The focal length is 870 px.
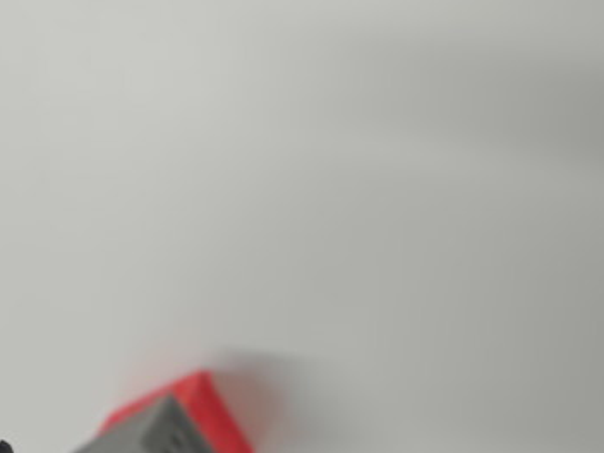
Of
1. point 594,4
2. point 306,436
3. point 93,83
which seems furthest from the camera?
point 306,436

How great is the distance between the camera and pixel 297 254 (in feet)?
1.358

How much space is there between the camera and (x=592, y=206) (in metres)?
0.394

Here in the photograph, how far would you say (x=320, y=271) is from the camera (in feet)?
1.361

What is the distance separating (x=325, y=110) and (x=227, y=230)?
74 millimetres

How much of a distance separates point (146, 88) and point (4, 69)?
64mm

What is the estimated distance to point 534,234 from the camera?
0.400m

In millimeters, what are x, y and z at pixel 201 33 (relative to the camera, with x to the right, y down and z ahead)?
(-44, -86, 396)

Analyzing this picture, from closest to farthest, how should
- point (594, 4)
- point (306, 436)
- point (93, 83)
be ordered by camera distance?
1. point (594, 4)
2. point (93, 83)
3. point (306, 436)

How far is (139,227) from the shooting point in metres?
0.419

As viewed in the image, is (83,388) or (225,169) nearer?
(225,169)

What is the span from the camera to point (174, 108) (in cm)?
40.5

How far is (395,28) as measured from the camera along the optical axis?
1.267 feet

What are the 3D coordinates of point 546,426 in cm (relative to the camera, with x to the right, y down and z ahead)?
(12.1, 9.9, 42.1)

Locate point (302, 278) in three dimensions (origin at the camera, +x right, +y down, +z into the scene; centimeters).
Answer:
(0.0, 2.5, 41.6)

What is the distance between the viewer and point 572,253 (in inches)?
15.75

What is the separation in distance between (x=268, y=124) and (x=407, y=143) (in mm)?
64

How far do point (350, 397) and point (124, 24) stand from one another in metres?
0.204

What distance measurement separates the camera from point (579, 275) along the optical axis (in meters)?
0.402

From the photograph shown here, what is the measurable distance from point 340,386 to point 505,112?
155mm

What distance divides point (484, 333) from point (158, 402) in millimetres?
155

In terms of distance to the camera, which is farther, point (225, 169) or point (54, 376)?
point (54, 376)

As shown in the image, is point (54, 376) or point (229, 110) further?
point (54, 376)
